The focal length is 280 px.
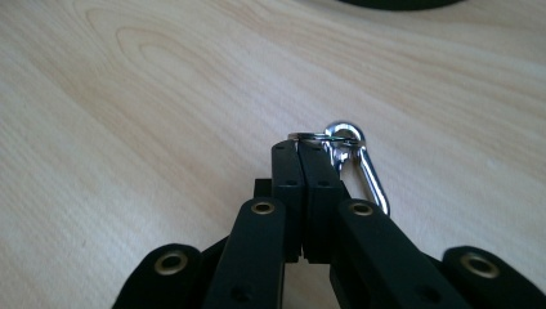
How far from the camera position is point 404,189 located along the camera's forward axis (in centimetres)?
11.4

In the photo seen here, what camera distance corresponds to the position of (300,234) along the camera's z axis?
79 millimetres

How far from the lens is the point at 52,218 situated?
0.116 m

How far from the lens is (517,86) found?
13.2cm

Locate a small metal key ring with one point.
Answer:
[308,135]

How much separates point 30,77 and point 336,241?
17.9 cm

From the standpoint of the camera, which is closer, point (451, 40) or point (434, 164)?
point (434, 164)

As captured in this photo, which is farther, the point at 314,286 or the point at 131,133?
the point at 131,133

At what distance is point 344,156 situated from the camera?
101mm

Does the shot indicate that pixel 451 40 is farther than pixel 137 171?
Yes

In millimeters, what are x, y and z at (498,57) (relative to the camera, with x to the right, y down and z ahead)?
(114, -49, 140)

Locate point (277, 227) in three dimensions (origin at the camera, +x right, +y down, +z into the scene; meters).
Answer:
(0.001, 0.017, 0.064)

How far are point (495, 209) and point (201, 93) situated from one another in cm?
13.7

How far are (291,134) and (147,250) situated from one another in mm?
76

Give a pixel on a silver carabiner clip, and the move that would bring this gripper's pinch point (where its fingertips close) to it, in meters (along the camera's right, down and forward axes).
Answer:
[362,169], offset (0.027, -0.001, 0.000)

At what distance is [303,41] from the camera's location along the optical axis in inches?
5.95

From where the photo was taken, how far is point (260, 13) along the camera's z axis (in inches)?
6.39

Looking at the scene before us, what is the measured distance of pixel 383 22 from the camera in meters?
0.154

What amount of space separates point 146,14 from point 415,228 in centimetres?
18.3
